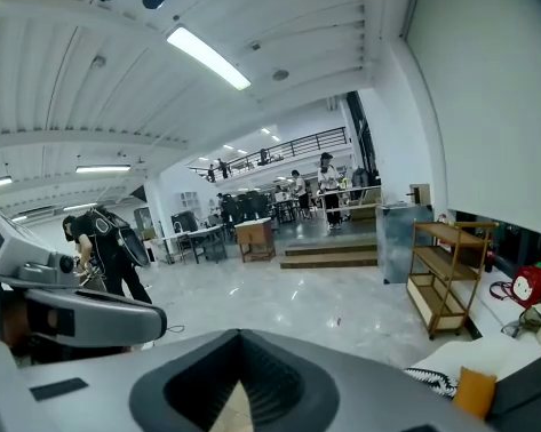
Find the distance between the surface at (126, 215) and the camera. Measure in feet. around 14.6 feet
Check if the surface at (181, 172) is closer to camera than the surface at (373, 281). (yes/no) no
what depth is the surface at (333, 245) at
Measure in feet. around 8.8 feet
